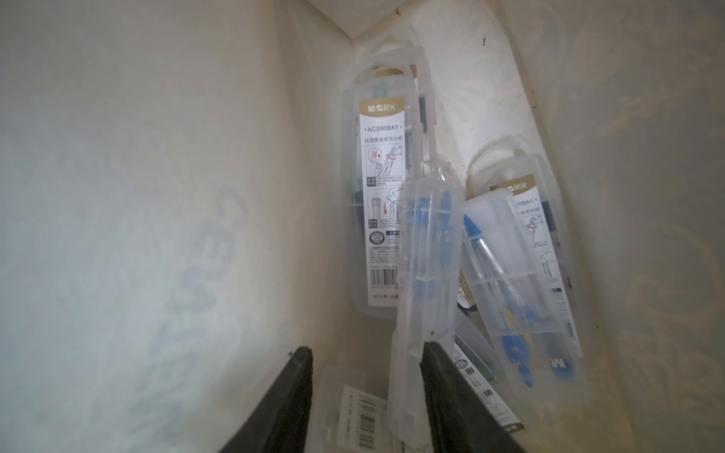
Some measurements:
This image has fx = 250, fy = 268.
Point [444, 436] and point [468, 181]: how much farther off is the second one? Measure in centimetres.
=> 11.0
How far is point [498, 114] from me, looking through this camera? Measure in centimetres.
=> 17.9
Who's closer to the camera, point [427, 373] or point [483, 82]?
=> point [427, 373]
